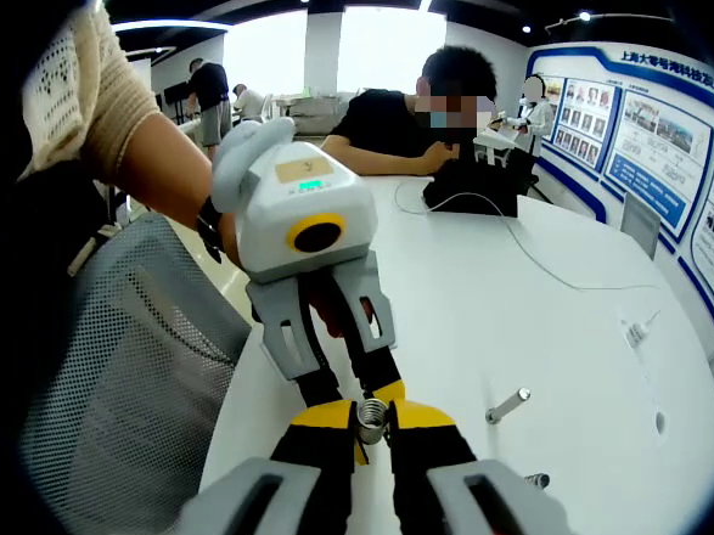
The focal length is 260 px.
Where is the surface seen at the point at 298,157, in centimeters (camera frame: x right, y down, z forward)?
(-2.9, -5.3, 11.4)

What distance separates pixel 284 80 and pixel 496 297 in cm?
486.7

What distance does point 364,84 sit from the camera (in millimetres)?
3491

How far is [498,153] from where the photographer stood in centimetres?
184.2

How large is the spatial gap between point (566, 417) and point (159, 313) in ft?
1.43

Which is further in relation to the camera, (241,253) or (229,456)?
(229,456)

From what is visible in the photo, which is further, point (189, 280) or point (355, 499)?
point (189, 280)

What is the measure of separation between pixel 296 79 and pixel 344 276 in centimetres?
481.7

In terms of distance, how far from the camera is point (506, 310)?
292 mm

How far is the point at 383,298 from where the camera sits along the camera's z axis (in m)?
0.16

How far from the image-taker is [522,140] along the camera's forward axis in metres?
1.72

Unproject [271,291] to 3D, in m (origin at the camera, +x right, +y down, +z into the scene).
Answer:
(-0.051, 0.014, 0.147)

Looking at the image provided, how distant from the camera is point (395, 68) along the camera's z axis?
322.7 cm

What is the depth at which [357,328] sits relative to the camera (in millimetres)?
149

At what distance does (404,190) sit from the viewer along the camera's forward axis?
56.2cm

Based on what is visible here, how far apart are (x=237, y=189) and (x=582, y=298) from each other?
1.610 ft

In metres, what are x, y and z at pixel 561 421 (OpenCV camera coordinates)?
(0.214, 0.161, 0.168)

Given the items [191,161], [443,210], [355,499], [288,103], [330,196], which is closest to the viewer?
[330,196]

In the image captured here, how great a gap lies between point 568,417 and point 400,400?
239mm

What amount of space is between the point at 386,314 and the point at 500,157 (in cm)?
232.4

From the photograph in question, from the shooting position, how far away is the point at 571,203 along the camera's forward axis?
217.7 cm

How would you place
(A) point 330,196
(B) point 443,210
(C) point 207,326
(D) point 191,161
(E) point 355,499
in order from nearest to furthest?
(A) point 330,196, (E) point 355,499, (D) point 191,161, (C) point 207,326, (B) point 443,210

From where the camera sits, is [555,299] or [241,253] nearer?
[241,253]
